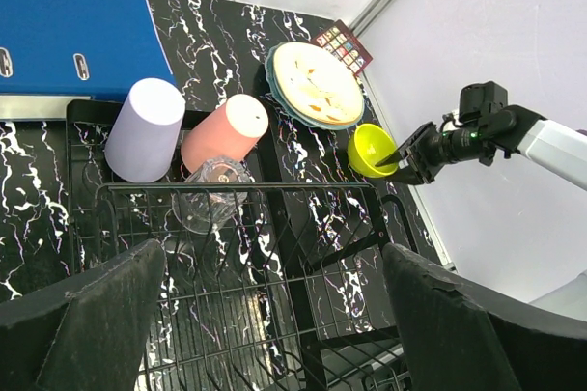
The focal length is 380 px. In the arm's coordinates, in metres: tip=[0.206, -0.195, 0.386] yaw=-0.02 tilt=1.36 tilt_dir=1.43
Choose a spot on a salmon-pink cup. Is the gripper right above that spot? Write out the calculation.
Salmon-pink cup: pixel (230, 132)
Going straight down, the gripper lands at: (120, 342)
Gap right in the picture ~ 0.063 m
Gap up in the picture ~ 0.234 m
Picture right, in the arm's axes = (cos(yaw), sin(yaw)) = (cos(-0.02), sin(-0.02)) = (1.000, -0.020)
Picture up, in the arm's axes = (-sin(yaw), cos(yaw)) = (0.020, 1.000)
Move = gap right * picture right + gap up * picture up = 0.063 * (1.000, -0.020) + 0.234 * (0.020, 1.000) = (0.068, 0.233) m
New position = tip + move = (0.206, -0.195) + (0.068, 0.233) = (0.274, 0.038) m
Distance to move = sqrt(0.068**2 + 0.233**2) = 0.243 m
Lined up (within 0.02 m)? 0.243 >= 0.02, so no
